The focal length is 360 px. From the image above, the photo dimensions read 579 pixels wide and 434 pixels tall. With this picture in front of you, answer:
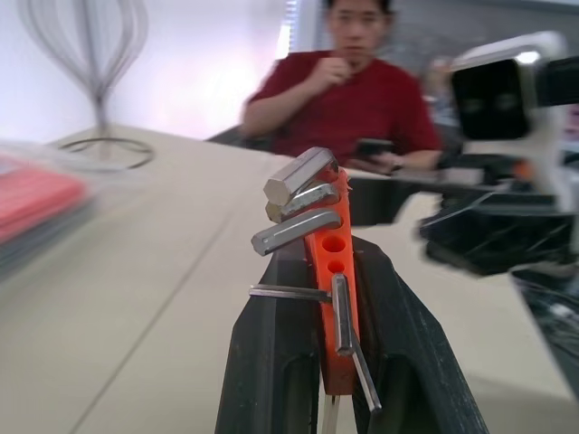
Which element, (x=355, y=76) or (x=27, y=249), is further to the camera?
(x=355, y=76)

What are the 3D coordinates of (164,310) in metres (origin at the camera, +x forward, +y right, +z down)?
(0.336, -0.117, 0.086)

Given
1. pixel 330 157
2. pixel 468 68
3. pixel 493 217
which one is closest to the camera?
pixel 330 157

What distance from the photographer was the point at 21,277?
34.9 cm

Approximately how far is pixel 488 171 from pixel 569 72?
5.1 cm

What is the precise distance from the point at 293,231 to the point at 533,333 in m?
0.41

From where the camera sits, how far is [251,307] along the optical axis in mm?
68

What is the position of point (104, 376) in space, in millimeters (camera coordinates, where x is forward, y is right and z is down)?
(274, -142, 122)

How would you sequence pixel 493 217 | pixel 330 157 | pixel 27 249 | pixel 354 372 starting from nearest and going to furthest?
pixel 354 372
pixel 330 157
pixel 493 217
pixel 27 249

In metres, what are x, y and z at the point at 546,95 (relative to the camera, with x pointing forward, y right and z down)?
(0.156, 0.115, -0.055)

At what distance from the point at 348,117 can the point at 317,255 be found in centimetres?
91.5

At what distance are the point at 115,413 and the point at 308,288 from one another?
0.839 ft

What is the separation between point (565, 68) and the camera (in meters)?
0.15

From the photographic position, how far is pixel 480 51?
0.17 metres

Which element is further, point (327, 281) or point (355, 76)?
point (355, 76)

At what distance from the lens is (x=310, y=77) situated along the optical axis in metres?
0.88

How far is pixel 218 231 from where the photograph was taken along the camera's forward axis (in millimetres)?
456

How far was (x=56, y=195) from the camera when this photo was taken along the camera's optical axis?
1.295ft

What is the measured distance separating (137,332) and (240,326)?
0.947ft

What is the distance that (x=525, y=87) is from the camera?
157mm

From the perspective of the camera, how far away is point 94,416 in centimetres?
24.9

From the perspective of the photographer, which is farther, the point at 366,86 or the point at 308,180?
the point at 366,86
